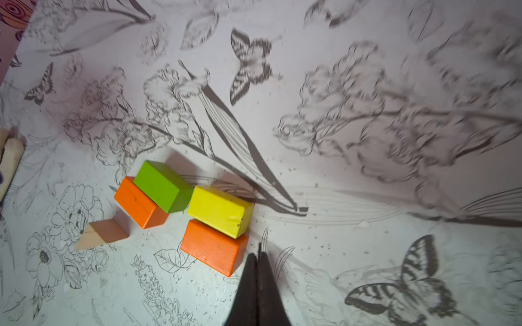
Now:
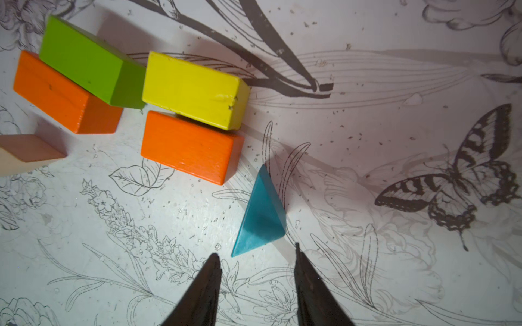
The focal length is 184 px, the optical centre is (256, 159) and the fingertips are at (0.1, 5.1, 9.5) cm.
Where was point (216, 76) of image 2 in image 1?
[231, 205]
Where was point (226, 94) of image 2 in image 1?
[236, 216]
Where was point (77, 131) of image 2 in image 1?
[143, 227]
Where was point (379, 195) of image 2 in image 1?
[347, 295]
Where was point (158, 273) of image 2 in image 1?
out of view
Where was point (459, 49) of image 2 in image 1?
[388, 194]
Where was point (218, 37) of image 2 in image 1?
[236, 171]
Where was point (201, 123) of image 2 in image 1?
[219, 232]
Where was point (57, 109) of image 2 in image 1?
[134, 211]
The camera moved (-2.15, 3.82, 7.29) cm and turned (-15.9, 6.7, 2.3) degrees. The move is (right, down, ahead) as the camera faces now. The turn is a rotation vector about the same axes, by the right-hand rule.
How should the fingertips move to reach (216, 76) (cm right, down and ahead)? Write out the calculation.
In image 1: (231, 205)
Lens distortion: small, but non-square pixels can throw off triangulation
Depth by eye ≈ 11.0 cm
Right of the camera ≈ -2.3 cm
Down from the camera ≈ -4.6 cm
Offset = (right, down, depth) - fingertips = (-2.3, -4.6, 11.0) - (0.1, 5.1, 9.5) = (-2.4, -9.7, 1.5) cm
Between the fingers? no
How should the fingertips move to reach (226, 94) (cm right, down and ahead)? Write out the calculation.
In image 1: (236, 216)
Lens distortion: small, but non-square pixels can throw off triangulation
Depth by eye ≈ 11.1 cm
Right of the camera ≈ -1.8 cm
Down from the camera ≈ -3.7 cm
Offset = (right, down, depth) - fingertips = (-1.8, -3.7, 11.1) - (0.1, 5.1, 9.5) = (-1.9, -8.8, 1.6) cm
Between the fingers? no
